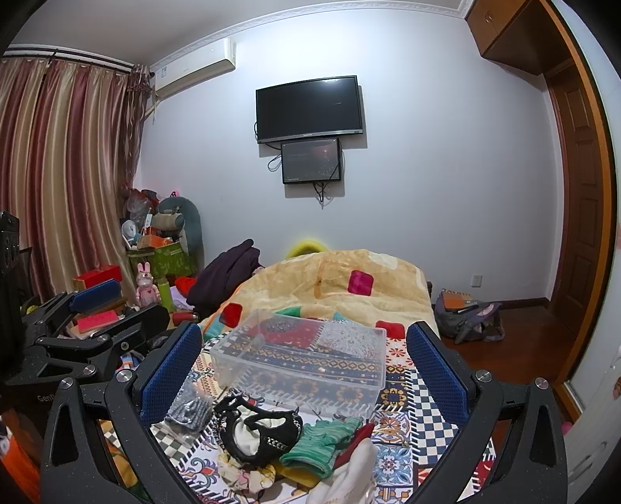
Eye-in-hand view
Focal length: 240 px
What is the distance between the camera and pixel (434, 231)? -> about 152.6 cm
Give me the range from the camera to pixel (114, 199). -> about 152.2 cm
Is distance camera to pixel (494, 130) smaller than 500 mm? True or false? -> false
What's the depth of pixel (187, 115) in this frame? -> about 169.6 cm
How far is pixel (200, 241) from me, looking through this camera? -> about 185.9 cm
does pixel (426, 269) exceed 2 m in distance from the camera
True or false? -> false
